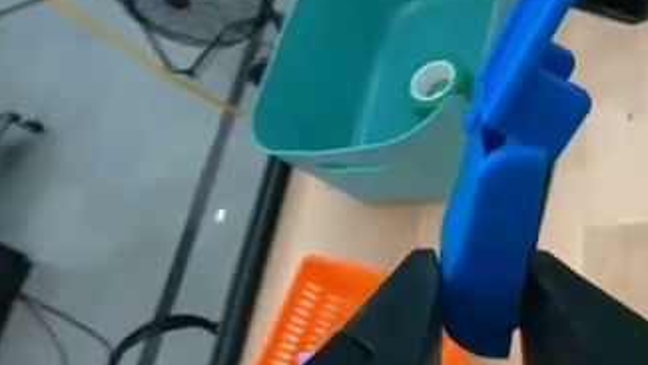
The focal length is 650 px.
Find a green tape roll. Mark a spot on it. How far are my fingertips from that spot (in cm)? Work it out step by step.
Where the fingertips would meet: at (475, 273), depth ≈ 11.0 cm
Green tape roll: at (439, 80), depth ≈ 60.2 cm
Forward = object depth - fingertip depth = 60.2 - 11.0 = 49.2 cm
Right of the fingertips ≈ 1.2 cm
Down from the fingertips ≈ -9.3 cm
Total distance = sqrt(forward^2 + right^2 + down^2) = sqrt(49.2^2 + 1.2^2 + (-9.3)^2) = 50.1 cm
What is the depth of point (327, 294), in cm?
52.4
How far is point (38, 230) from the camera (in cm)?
252.8
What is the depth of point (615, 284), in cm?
44.3
